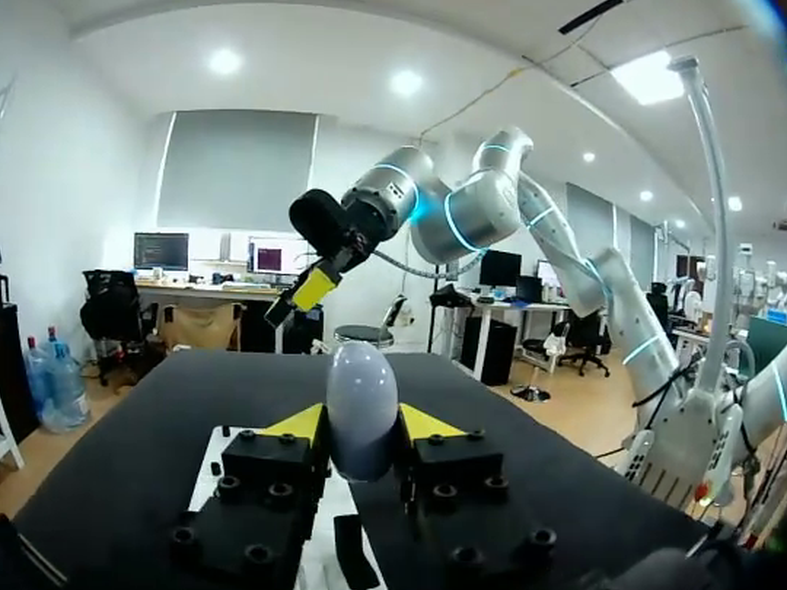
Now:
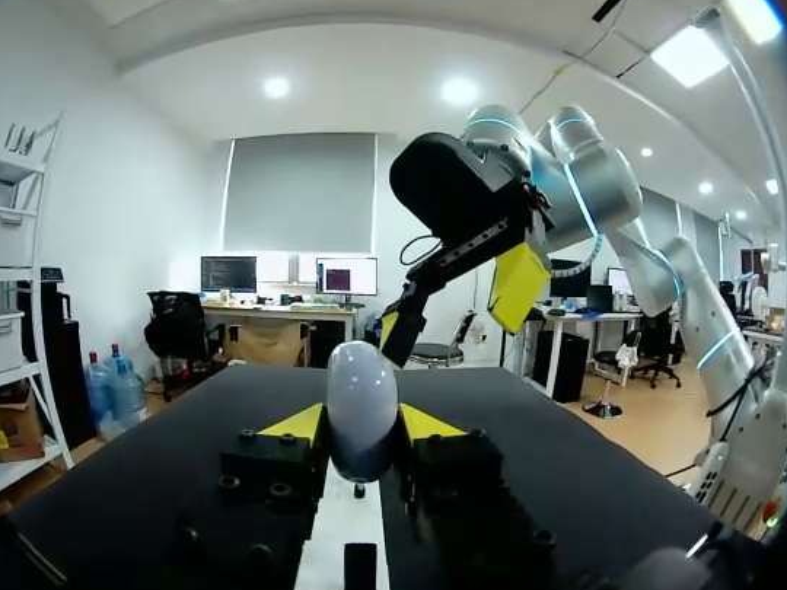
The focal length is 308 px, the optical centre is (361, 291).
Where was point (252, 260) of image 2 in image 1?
[185, 237]
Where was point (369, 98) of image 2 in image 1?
[317, 80]
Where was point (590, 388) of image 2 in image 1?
[518, 373]
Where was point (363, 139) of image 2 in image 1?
[304, 119]
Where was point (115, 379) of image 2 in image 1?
[54, 365]
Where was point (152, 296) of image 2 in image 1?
[87, 275]
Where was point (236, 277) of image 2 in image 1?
[169, 255]
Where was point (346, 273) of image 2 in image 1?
[277, 252]
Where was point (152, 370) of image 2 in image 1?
[87, 353]
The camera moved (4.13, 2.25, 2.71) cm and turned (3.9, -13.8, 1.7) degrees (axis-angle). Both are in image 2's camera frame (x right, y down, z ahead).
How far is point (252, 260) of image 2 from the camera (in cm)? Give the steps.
In image 1: (185, 237)
Lens distortion: too large to triangulate
Estimated depth ≈ 268.8 cm
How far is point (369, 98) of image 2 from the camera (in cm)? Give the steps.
In image 1: (317, 80)
Lens distortion: too large to triangulate
Estimated depth ≈ 220.9 cm
